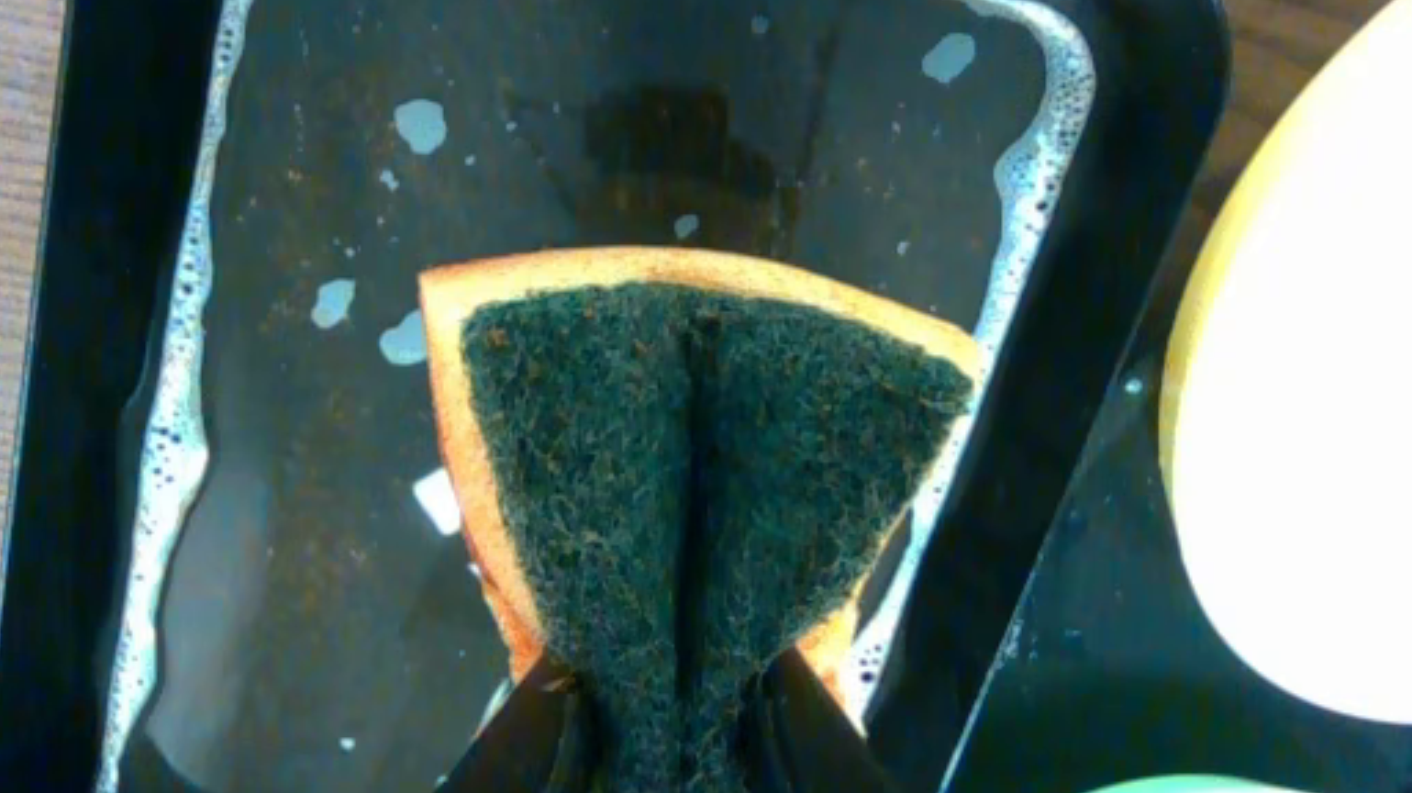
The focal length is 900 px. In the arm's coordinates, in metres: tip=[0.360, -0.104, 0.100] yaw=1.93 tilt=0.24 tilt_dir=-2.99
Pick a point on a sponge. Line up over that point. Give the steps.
Sponge: at (706, 463)
Where the gripper would land: (663, 670)
Error right in the picture: about 0.005 m
Error up in the picture: about 0.024 m
Picture right, in the arm's axes = (cos(yaw), sin(yaw)) = (cos(1.93), sin(1.93)) = (-0.352, 0.936)
Picture up, in the arm's axes = (-sin(yaw), cos(yaw)) = (-0.936, -0.352)
Move = error right * picture right + error up * picture up = 0.005 * (-0.352, 0.936) + 0.024 * (-0.936, -0.352) = (-0.024, -0.004) m
New position = tip + move = (0.360, -0.104) + (-0.024, -0.004) = (0.336, -0.108) m
Length of the move = sqrt((-0.024)^2 + (-0.004)^2) = 0.024 m
Lined up already (within 0.02 m)? 0.024 >= 0.02, so no
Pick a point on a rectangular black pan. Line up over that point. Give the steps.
Rectangular black pan: at (337, 188)
Where the gripper would land: (663, 670)
Error right in the picture: about -0.063 m
Error up in the picture: about 0.046 m
Picture right, in the arm's axes = (cos(yaw), sin(yaw)) = (cos(1.93), sin(1.93)) = (-0.352, 0.936)
Picture up, in the arm's axes = (-sin(yaw), cos(yaw)) = (-0.936, -0.352)
Move = error right * picture right + error up * picture up = -0.063 * (-0.352, 0.936) + 0.046 * (-0.936, -0.352) = (-0.021, -0.075) m
New position = tip + move = (0.360, -0.104) + (-0.021, -0.075) = (0.339, -0.179) m
Length of the move = sqrt((-0.021)^2 + (-0.075)^2) = 0.078 m
Lined up already (within 0.02 m)? 0.078 >= 0.02, so no
